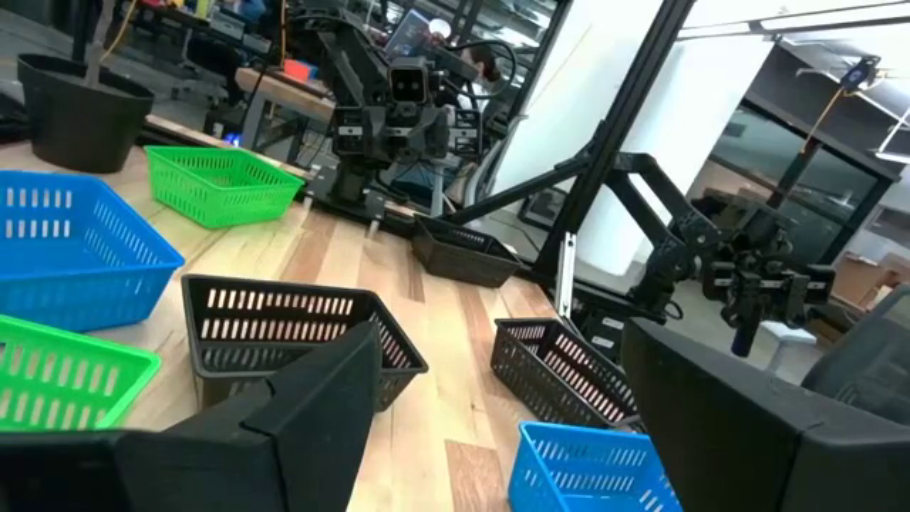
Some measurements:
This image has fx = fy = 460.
**Question:** How deep is the blue basket at pixel (61, 258) relative to the fingertips, in the gripper's pointing direction? Answer in cm. Format: JSON
**Answer:** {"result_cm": 25.0}

**Question:** Relative to the hand, does the blue basket at pixel (61, 258) fall on the left or right? Format: JSON
**Answer:** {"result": "left"}

